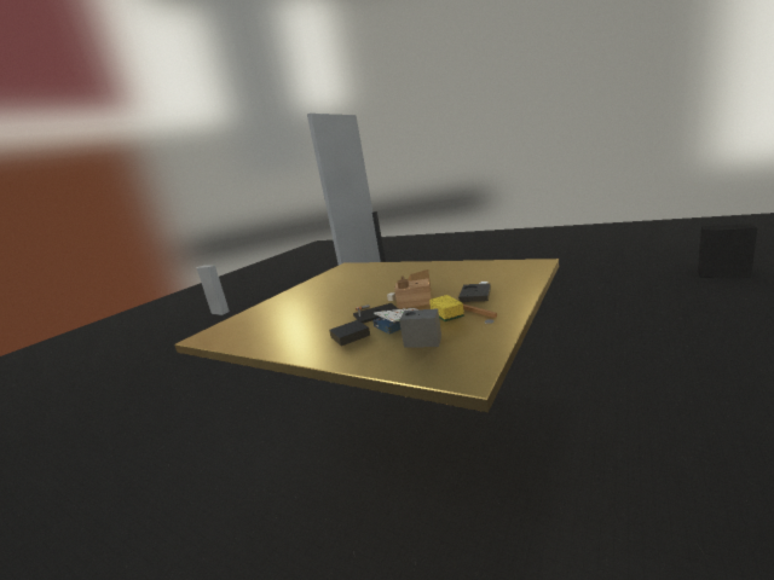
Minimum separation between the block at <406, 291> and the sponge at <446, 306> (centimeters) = 5
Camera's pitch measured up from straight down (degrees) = 72
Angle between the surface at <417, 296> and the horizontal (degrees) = 90
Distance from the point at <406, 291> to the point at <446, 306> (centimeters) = 17
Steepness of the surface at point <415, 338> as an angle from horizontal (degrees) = 90
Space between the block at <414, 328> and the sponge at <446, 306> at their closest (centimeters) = 9
